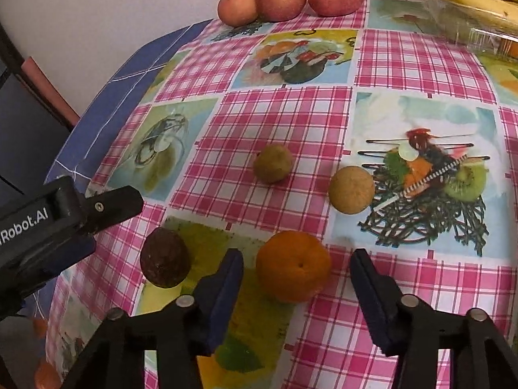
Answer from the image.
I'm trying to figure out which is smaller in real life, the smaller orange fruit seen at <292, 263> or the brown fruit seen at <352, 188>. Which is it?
brown fruit
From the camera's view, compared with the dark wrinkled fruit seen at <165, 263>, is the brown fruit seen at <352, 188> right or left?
right
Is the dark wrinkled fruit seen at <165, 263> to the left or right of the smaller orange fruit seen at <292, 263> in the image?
left
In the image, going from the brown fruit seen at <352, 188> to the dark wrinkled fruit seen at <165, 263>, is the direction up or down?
down
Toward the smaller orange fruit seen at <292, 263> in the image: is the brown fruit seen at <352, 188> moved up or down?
down
